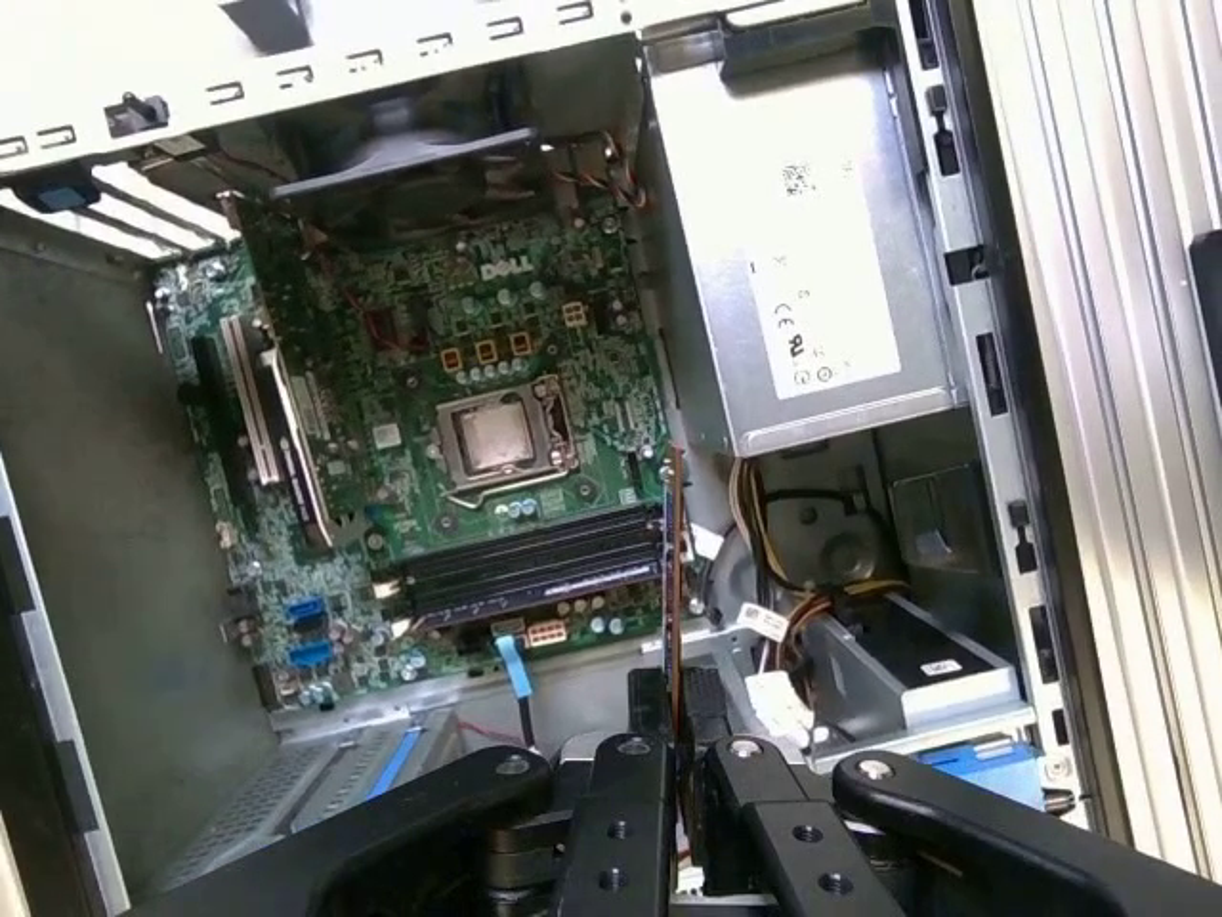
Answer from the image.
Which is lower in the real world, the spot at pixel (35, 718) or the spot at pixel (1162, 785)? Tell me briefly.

The spot at pixel (1162, 785) is lower.

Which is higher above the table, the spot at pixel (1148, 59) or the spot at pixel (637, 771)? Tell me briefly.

It's the spot at pixel (637, 771).

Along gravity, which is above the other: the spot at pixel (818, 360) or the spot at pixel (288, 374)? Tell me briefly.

The spot at pixel (818, 360) is higher.

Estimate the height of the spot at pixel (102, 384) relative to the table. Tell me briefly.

It's 63 millimetres up.

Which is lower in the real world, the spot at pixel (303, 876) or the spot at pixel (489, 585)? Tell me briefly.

The spot at pixel (489, 585) is lower.

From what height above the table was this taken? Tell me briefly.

The camera is at 406 millimetres.

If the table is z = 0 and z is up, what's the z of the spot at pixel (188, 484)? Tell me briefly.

Its height is 20 millimetres.

